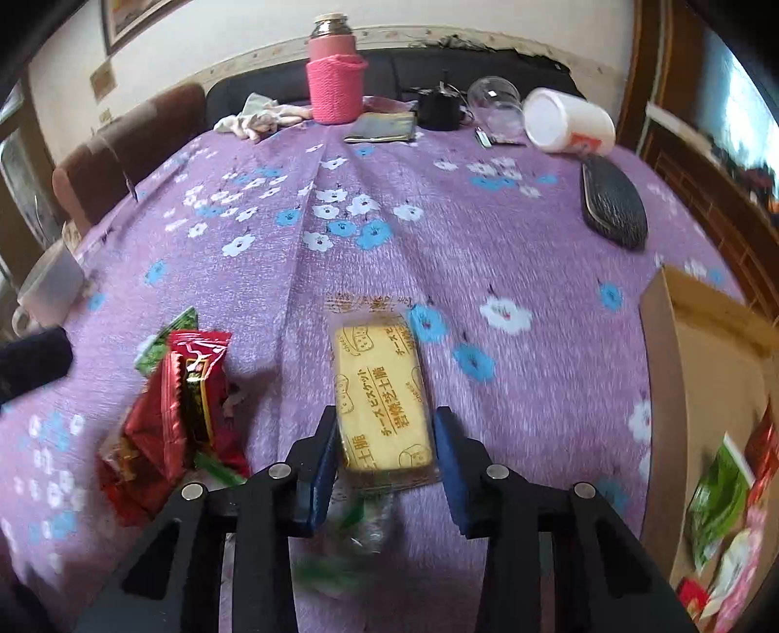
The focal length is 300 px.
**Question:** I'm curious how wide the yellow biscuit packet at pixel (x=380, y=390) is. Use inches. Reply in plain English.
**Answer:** roughly 1.4 in

